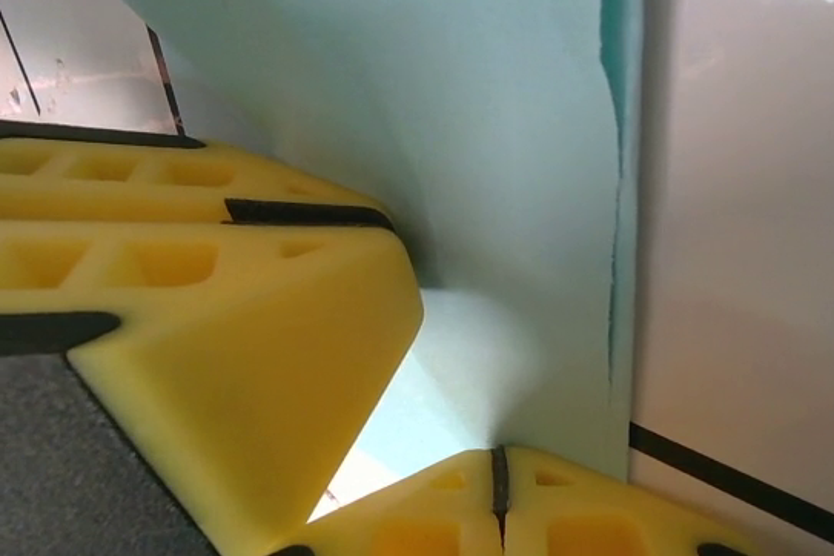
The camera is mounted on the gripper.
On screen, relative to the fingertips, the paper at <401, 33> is higher.
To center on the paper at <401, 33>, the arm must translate left.
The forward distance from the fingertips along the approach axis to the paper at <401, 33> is 0.006 m.
